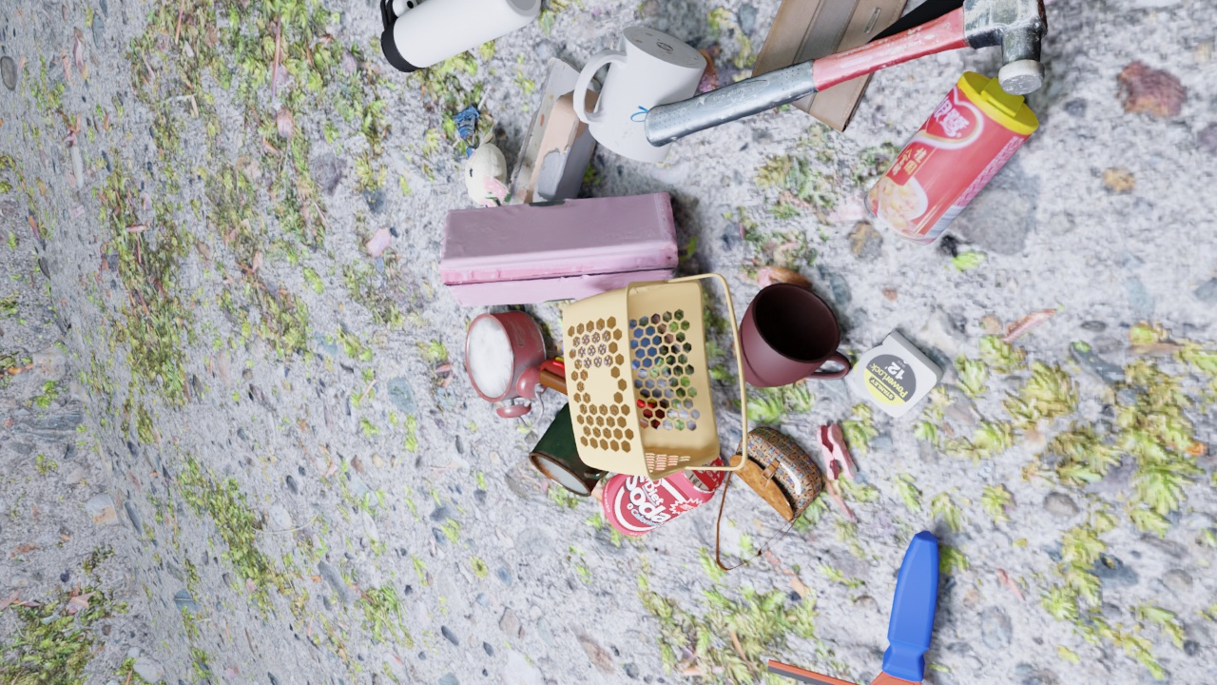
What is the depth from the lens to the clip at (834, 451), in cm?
83.4
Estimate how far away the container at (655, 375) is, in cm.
83.5
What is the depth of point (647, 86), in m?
0.78
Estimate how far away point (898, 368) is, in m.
0.77
